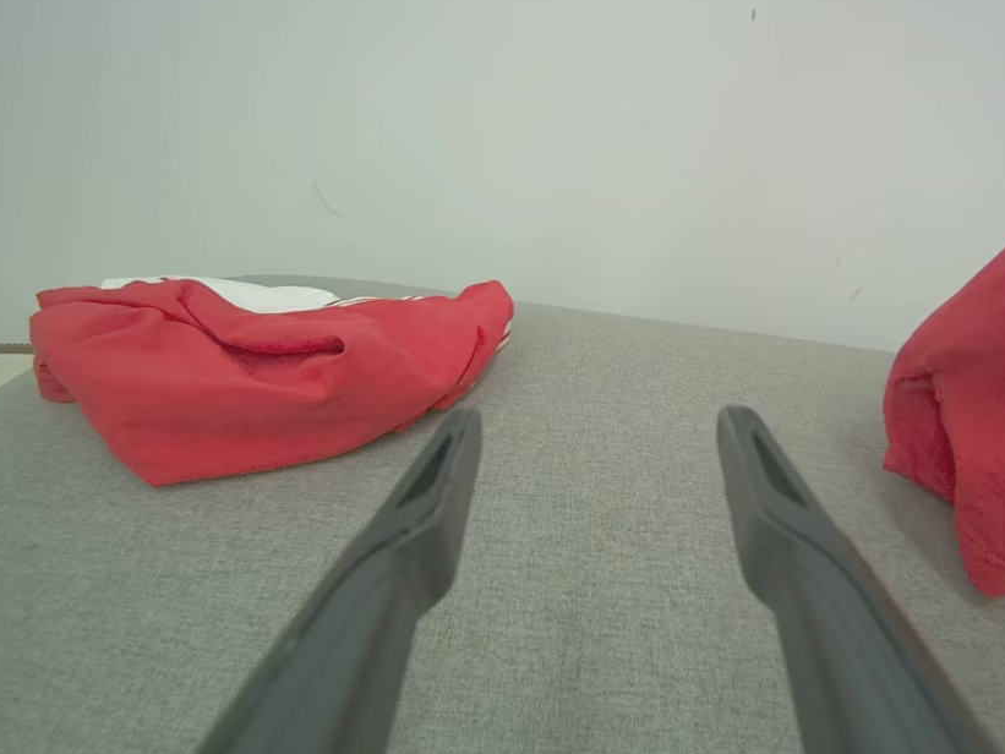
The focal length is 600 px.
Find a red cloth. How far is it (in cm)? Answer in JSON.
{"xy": [218, 388], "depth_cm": 22.9}
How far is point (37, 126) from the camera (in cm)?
55.2
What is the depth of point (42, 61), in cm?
52.9
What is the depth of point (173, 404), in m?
0.227
